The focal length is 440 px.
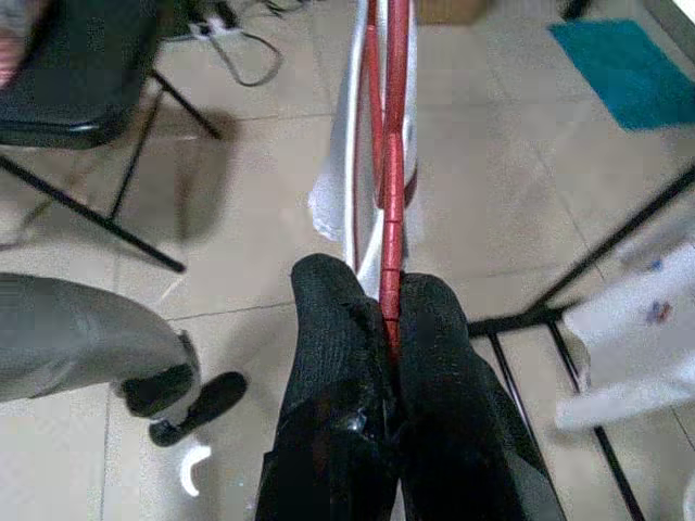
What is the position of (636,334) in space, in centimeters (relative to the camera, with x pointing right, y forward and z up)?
(37.6, 57.2, -10.1)

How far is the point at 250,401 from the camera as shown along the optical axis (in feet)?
2.77

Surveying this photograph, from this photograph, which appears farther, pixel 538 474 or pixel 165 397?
pixel 165 397

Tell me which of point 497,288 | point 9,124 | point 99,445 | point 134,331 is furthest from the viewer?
point 497,288

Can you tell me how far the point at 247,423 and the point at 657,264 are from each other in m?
0.73

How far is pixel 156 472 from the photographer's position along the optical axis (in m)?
0.79

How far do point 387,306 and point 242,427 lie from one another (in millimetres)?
839

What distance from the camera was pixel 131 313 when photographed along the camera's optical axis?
45.6cm

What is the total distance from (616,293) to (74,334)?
0.70 m

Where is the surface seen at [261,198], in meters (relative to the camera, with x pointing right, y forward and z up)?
(-0.218, 1.075, 0.147)

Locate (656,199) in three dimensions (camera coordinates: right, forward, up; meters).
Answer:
(0.407, 0.579, 0.078)

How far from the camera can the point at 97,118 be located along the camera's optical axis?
2.232 feet

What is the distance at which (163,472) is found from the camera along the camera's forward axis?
2.607ft

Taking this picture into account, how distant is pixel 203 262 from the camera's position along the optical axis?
98.2cm

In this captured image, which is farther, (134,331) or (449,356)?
(134,331)

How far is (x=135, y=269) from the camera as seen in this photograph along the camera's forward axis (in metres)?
0.97

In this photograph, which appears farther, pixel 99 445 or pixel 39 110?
pixel 99 445

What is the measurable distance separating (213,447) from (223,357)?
167mm

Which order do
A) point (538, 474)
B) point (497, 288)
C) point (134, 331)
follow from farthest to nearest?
point (497, 288), point (134, 331), point (538, 474)

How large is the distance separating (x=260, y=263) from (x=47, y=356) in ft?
2.10

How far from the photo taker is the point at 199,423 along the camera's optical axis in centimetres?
81.7

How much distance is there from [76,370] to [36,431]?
61.1cm

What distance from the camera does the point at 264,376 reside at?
85.1 cm
